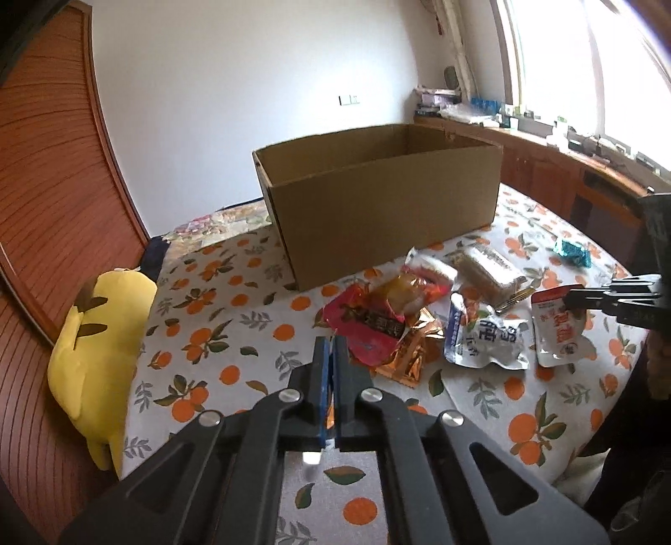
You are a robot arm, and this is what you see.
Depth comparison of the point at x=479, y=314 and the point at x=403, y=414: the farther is the point at x=479, y=314.
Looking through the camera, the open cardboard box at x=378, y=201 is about 24.2 centimetres away.
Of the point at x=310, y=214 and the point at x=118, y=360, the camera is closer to the point at x=310, y=214.
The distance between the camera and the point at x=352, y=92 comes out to 167.1 centimetres.
